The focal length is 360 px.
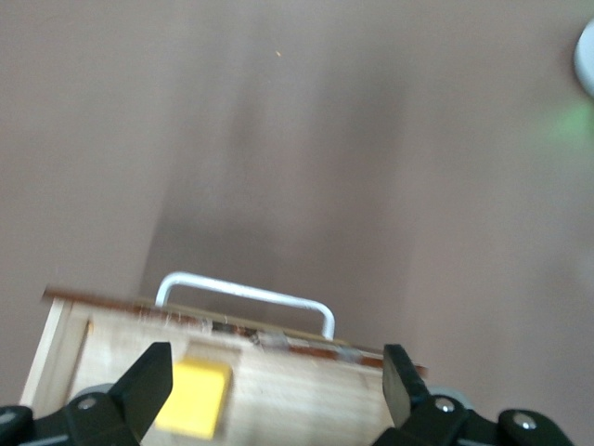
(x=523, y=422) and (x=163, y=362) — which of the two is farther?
(x=163, y=362)

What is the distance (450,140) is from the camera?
21.02 inches

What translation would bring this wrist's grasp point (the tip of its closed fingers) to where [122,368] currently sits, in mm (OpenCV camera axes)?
(-166, 78, 189)

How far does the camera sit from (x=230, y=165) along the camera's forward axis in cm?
50.6

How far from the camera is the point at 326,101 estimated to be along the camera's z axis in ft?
1.74

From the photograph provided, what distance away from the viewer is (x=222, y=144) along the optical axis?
50.9cm

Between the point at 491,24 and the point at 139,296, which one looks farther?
the point at 491,24

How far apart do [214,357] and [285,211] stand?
217 millimetres

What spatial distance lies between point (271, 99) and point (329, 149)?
111mm

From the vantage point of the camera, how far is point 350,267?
1.631ft

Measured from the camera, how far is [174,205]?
1.617 ft

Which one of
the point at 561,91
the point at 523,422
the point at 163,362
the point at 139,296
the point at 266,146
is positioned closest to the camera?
the point at 523,422

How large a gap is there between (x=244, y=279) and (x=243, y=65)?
0.31m

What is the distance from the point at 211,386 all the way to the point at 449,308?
0.34m

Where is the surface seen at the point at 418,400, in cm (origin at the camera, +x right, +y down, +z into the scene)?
(3.7, 5.5, 11.2)

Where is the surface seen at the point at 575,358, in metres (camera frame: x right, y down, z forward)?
(0.388, 0.184, 0.502)

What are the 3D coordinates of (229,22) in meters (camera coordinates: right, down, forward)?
(-0.106, -0.307, 0.537)

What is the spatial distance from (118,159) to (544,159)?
0.62 meters

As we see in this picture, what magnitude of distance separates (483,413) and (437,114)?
42.6 centimetres

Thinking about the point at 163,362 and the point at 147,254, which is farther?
the point at 147,254

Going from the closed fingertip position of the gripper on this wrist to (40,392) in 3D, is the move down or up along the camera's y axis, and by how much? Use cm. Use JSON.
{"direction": "down", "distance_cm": 8.7}

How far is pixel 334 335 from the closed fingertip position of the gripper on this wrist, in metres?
0.34

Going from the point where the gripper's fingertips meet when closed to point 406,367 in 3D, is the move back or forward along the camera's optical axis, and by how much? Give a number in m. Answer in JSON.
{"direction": "back", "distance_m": 0.035}

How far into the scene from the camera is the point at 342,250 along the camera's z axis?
0.50 metres

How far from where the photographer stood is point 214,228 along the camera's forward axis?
1.615ft

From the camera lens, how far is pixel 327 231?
0.50 metres

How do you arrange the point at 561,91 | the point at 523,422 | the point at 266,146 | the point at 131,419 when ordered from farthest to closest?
the point at 561,91
the point at 266,146
the point at 131,419
the point at 523,422
